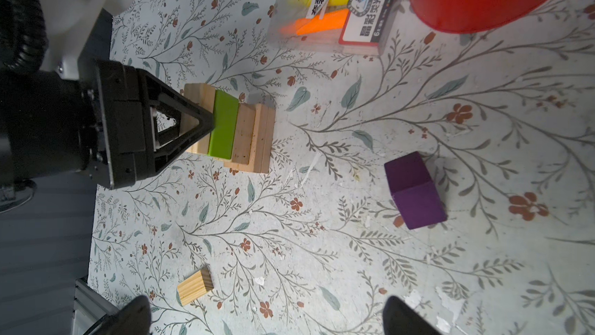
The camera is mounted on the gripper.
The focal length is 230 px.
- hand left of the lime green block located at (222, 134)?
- No
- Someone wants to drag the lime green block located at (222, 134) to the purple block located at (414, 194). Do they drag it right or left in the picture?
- Right
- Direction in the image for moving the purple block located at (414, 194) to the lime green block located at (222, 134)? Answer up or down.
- Up
